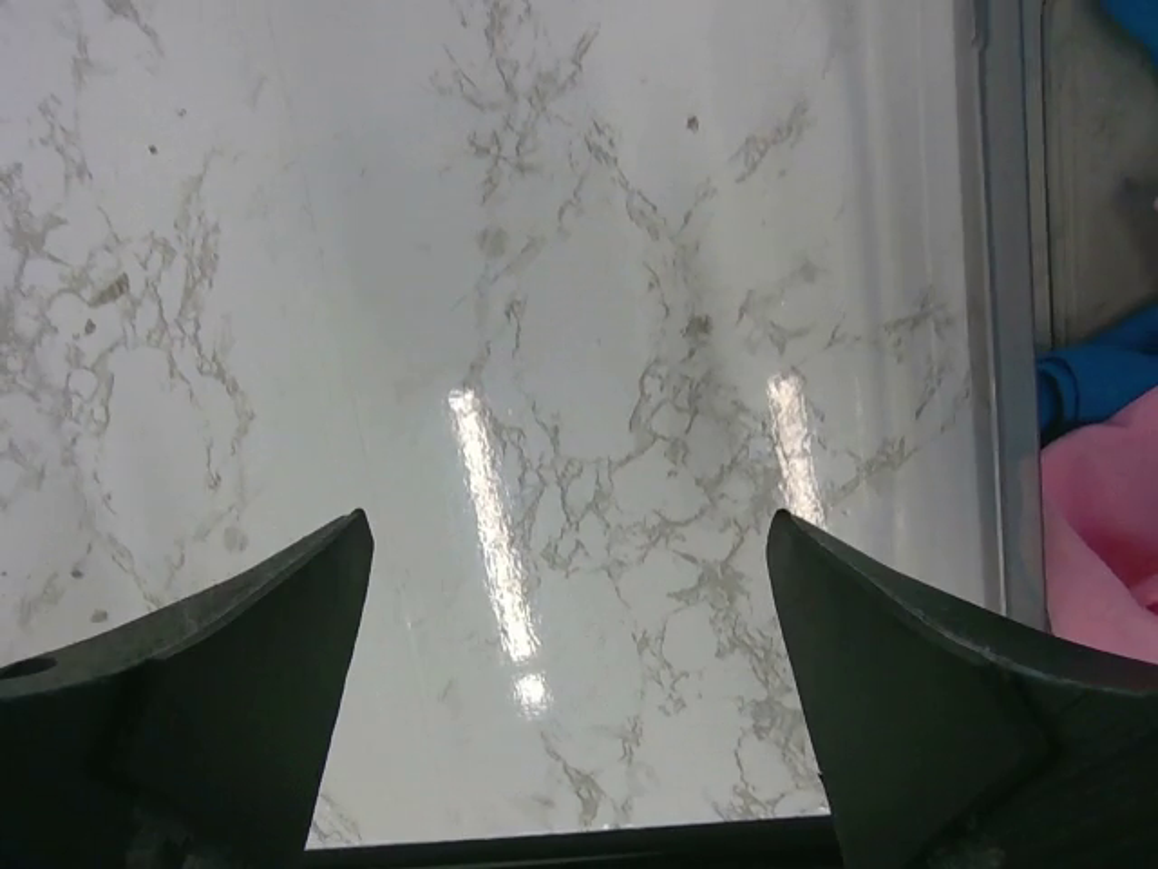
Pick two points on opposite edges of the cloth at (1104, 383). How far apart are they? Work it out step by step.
Actual size ≈ 2.6 cm
Opposite edges: (1086, 343), (1117, 412)
Apparent size = √((1117 − 1086)² + (412 − 343)²) = 76 px
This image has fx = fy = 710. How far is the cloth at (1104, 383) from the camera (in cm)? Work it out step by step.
Distance from the camera = focal length × actual size / apparent size = 710 × 2.6 / 76 = 24.3 cm
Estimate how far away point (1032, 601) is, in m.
0.209
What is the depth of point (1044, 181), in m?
0.272
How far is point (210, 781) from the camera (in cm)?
8.6
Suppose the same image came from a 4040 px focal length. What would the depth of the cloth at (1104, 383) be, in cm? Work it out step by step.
Distance from the camera = focal length × actual size / apparent size = 4040 × 2.6 / 76 = 138.2 cm
